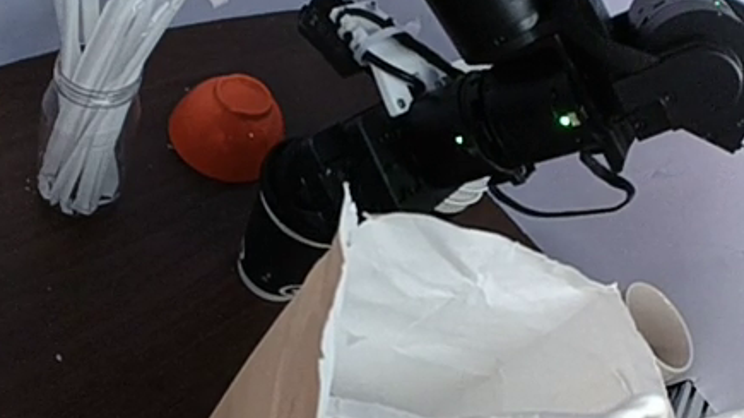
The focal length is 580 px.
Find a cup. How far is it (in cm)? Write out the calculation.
Pixel: (661, 326)
Edge pixels: (638, 282), (685, 370)
Size in pixels = sqrt((685 - 638)^2 + (370 - 282)^2) = 100 px
Real size: about 9.0 cm
Distance = focal length * real size / size in pixels = 580 * 9.0 / 100 = 52.2 cm
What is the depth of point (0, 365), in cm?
28.6
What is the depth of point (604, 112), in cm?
25.3
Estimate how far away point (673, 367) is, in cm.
46.6
